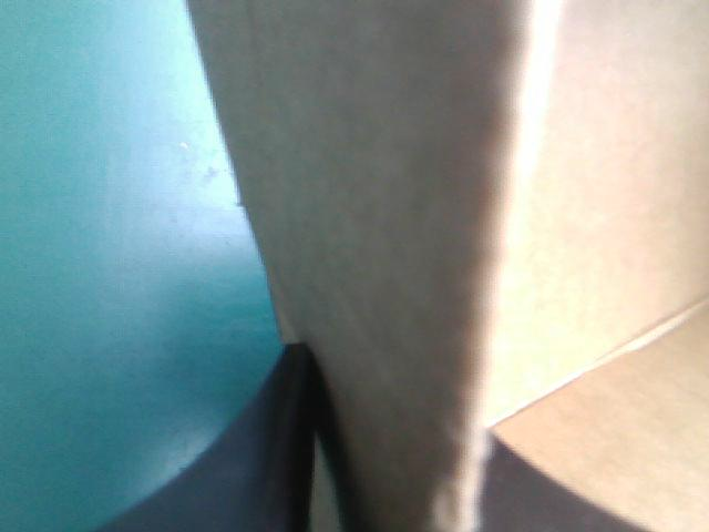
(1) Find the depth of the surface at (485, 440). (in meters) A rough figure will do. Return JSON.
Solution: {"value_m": 0.08}
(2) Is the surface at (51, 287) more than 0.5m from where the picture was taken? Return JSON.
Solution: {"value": false}
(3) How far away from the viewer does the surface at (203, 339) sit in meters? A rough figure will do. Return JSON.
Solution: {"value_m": 0.32}
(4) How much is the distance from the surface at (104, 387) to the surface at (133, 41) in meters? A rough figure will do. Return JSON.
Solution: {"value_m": 0.20}
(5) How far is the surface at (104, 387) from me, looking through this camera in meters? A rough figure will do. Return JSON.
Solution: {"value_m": 0.30}
